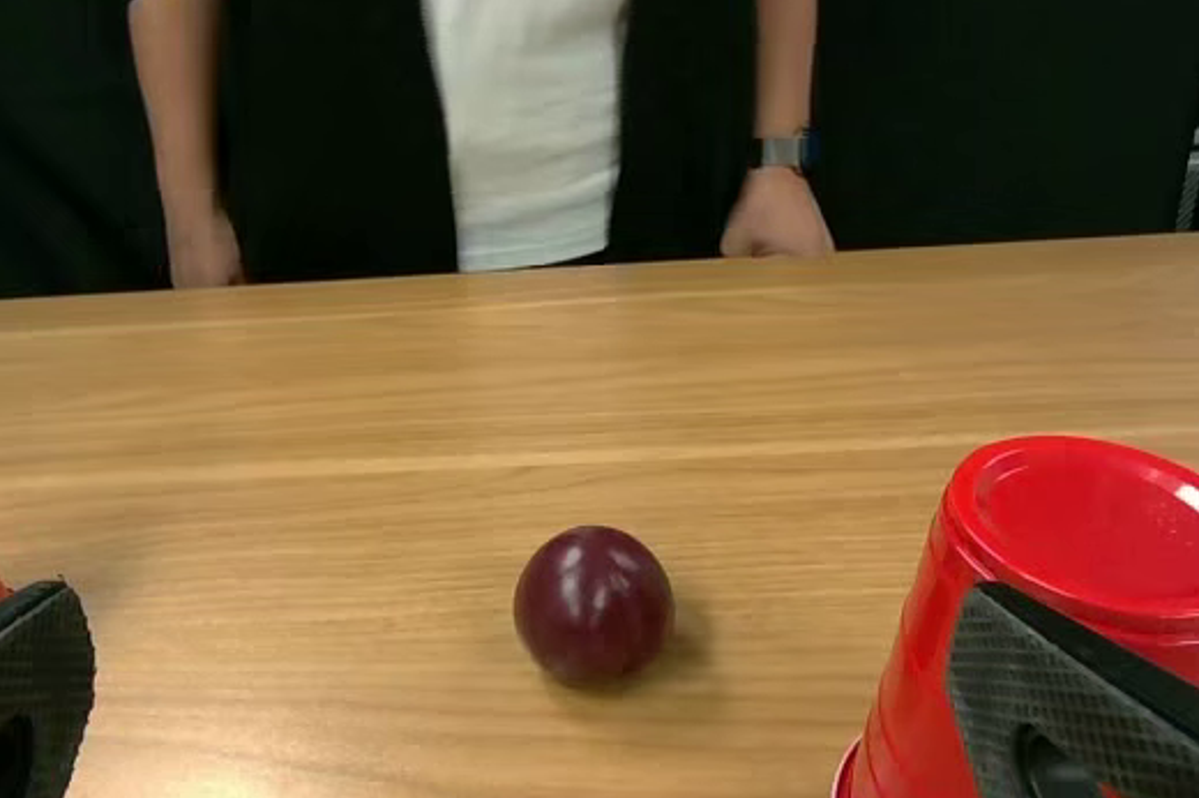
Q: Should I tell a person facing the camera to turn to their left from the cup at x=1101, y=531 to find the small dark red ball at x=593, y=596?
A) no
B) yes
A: A
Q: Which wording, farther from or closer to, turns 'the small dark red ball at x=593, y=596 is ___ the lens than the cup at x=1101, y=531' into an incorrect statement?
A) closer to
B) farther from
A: A
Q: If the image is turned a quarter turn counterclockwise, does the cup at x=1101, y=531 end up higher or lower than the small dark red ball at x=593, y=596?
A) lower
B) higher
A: B
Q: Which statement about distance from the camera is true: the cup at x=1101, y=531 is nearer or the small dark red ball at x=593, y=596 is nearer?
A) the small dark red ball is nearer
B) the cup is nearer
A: B
